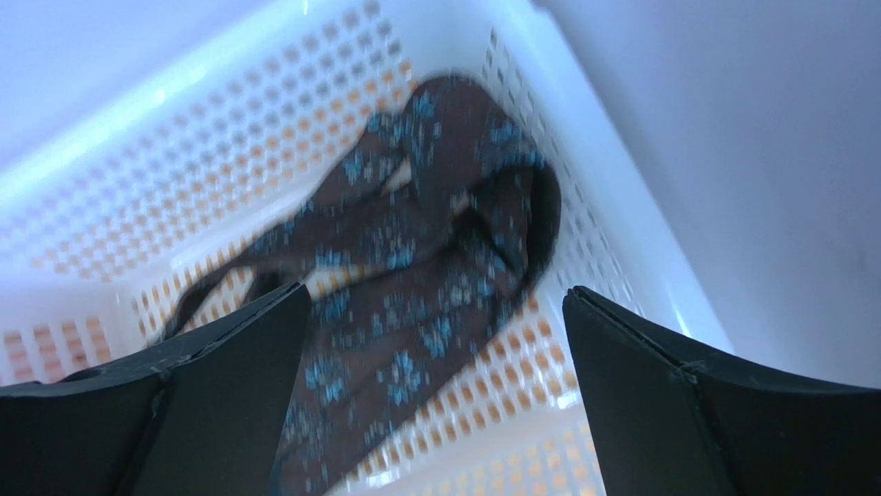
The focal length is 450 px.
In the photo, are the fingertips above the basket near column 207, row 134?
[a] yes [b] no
b
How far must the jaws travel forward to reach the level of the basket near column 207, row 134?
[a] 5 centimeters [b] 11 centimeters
b
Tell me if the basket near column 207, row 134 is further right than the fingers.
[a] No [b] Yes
a
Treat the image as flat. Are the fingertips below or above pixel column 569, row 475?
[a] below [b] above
b
